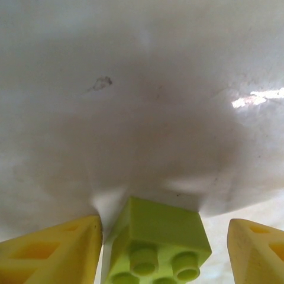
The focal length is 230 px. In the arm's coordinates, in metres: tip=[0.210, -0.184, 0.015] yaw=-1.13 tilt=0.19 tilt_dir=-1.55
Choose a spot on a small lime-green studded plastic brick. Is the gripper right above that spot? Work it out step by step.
Small lime-green studded plastic brick: pixel (155, 222)
Going straight down, the gripper lands at: (165, 229)
Offset right in the image ~ -0.004 m
Offset up in the image ~ 0.011 m
Image right, in the arm's axes = (cos(yaw), sin(yaw)) = (cos(-1.13), sin(-1.13)) = (0.427, -0.904)
Image up, in the arm's axes = (-sin(yaw), cos(yaw)) = (0.904, 0.427)
Move = offset right * image right + offset up * image up = -0.004 * (0.427, -0.904) + 0.011 * (0.904, 0.427) = (0.008, 0.008) m
New position = tip + move = (0.210, -0.184) + (0.008, 0.008) = (0.218, -0.176) m
Distance to move = sqrt(0.008**2 + 0.008**2) = 0.011 m
Lined up (within 0.02 m)? 0.011 < 0.02, so yes
